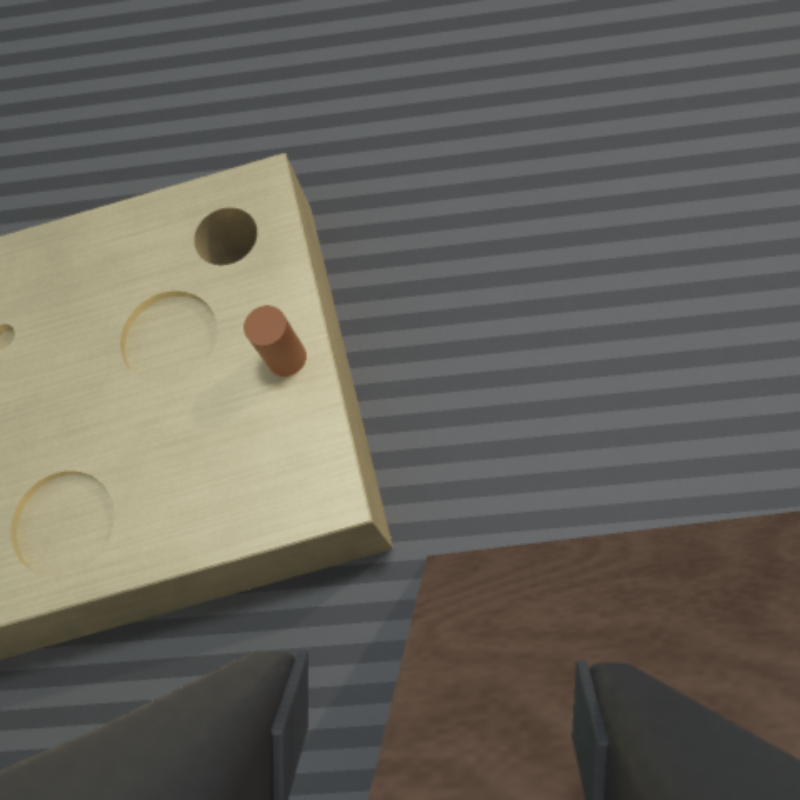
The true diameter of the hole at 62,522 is 3 centimetres.
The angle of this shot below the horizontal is 68°.
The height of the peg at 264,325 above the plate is 2 centimetres.
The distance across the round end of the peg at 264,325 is 1 centimetre.
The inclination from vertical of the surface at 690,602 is 30°.
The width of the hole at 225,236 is 2 centimetres.
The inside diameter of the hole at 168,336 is 3 centimetres.
